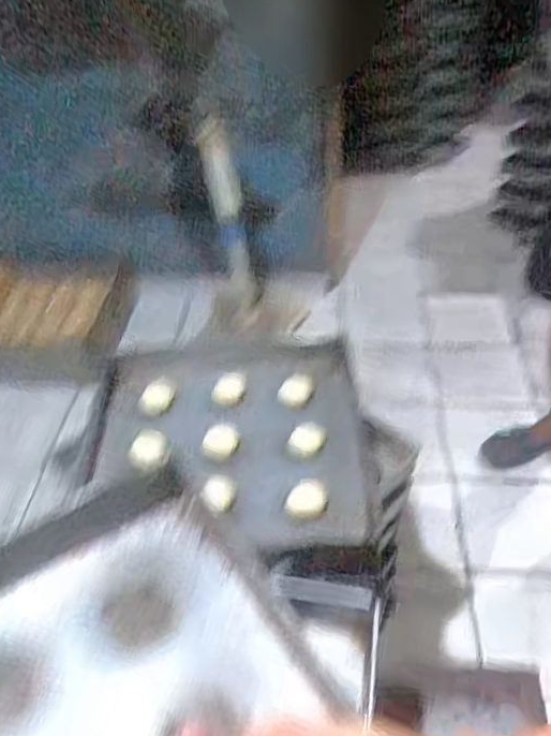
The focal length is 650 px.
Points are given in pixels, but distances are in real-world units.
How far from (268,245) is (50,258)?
0.75 m

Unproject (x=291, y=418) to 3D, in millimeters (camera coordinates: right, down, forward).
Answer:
(27, 88, 1120)

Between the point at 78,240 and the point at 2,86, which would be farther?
the point at 78,240

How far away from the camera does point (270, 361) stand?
45.90 inches

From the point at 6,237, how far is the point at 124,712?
2.00m

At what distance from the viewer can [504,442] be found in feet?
5.68

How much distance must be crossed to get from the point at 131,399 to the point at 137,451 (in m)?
0.09

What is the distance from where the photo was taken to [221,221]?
6.833 ft

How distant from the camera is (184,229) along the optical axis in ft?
6.94

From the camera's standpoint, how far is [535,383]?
1.95 meters

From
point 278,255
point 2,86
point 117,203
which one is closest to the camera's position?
point 2,86

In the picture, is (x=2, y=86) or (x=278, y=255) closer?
(x=2, y=86)

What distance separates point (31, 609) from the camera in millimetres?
596

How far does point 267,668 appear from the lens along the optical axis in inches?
21.45

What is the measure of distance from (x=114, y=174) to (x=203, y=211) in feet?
0.95

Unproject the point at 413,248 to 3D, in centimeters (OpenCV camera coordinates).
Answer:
(52.8, -45.8, 249.0)

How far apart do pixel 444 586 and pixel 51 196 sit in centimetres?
160.1

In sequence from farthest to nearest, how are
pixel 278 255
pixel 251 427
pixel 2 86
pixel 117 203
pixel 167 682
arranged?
pixel 278 255 → pixel 117 203 → pixel 2 86 → pixel 251 427 → pixel 167 682

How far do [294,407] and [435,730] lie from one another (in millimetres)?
586

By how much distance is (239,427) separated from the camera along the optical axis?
44.18 inches

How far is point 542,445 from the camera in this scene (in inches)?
68.37

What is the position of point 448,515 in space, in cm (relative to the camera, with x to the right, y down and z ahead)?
(44.6, 38.0, 166.0)
